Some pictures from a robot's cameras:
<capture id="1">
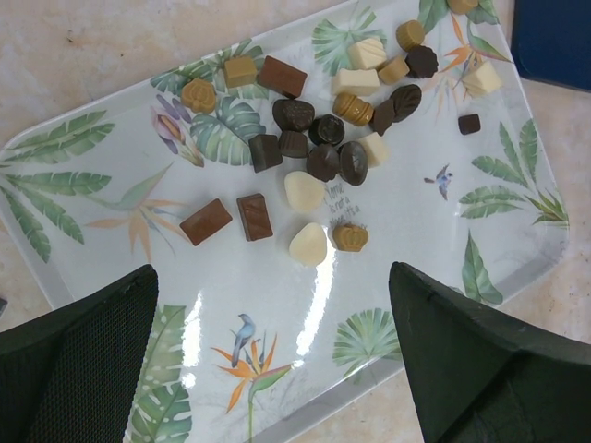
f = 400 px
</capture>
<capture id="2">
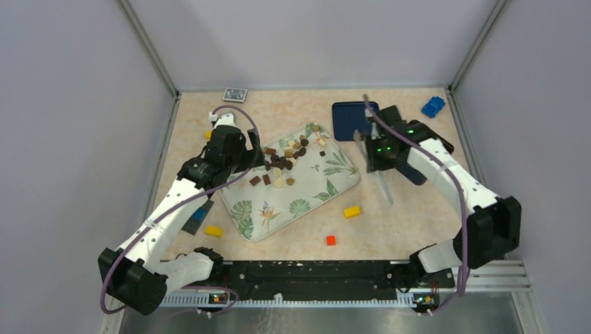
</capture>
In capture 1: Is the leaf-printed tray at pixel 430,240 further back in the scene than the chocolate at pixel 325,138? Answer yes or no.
yes
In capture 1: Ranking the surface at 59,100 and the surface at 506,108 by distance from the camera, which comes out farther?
the surface at 506,108
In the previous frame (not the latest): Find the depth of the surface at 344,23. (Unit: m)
0.346 m
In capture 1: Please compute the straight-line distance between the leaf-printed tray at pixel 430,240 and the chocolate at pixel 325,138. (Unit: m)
0.140 m
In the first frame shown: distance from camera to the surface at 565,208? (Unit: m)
0.409 m
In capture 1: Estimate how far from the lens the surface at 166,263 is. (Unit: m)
0.308 m
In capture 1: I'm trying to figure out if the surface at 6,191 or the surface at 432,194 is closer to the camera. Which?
the surface at 6,191
